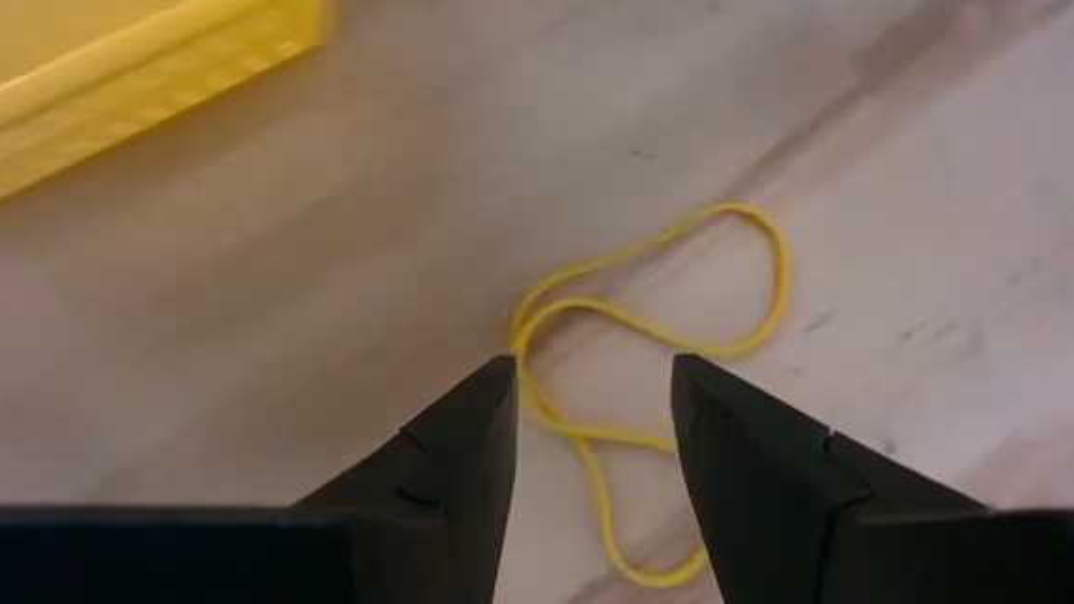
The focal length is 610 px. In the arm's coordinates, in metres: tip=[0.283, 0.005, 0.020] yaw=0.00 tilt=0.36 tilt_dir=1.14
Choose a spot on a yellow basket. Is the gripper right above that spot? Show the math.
Yellow basket: at (108, 40)
Where the gripper would land: (565, 349)
Offset right in the image ≈ -0.069 m
Offset up in the image ≈ 0.049 m
Image right, in the arm's axes = (cos(yaw), sin(yaw)) = (cos(0.00), sin(0.00)) = (1.000, 0.000)
Image up, in the arm's axes = (-sin(yaw), cos(yaw)) = (0.000, 1.000)
Move = offset right * image right + offset up * image up = -0.069 * (1.000, 0.000) + 0.049 * (0.000, 1.000) = (-0.069, 0.049) m
Goal = tip + move = (0.283, 0.005) + (-0.069, 0.049) = (0.214, 0.054) m
Length of the move = sqrt((-0.069)^2 + 0.049^2) = 0.085 m
Lined up (within 0.02 m)? 0.085 >= 0.02, so no
